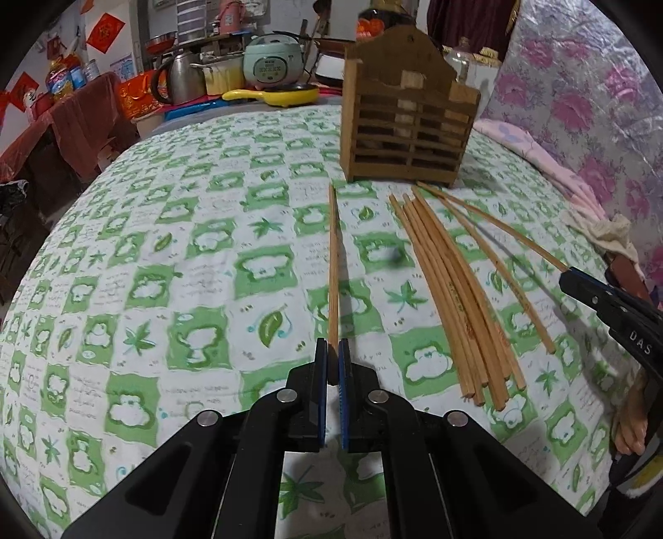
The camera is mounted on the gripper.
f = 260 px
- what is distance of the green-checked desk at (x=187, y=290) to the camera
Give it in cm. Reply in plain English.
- It's about 16.0 cm away.
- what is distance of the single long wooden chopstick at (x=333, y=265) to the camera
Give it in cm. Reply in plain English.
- It's about 18.0 cm away.
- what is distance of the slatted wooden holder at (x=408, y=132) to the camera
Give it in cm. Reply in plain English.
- It's about 22.9 cm away.
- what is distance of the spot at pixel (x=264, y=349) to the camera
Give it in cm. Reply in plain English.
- It's about 14.0 cm away.
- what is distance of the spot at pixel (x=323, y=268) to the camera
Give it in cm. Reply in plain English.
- It's about 18.2 cm away.
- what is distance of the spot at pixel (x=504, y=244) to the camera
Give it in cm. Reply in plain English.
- It's about 22.1 cm away.
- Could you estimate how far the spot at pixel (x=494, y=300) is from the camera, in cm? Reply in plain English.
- It's about 17.5 cm away.
